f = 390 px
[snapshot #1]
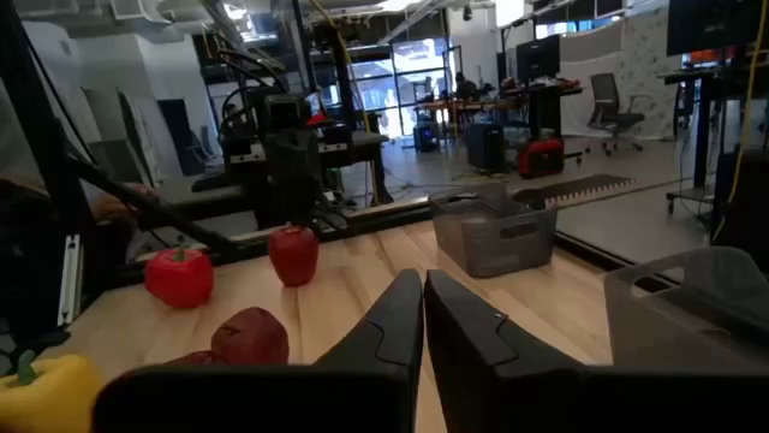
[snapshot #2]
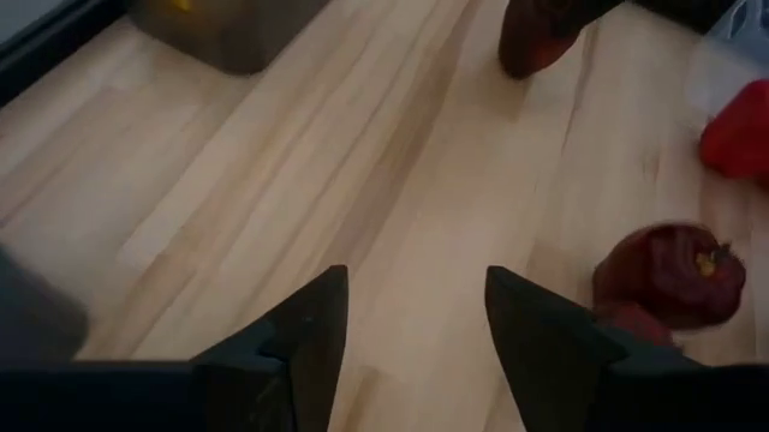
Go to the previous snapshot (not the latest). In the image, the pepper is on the left.
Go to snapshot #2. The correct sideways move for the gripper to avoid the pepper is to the left.
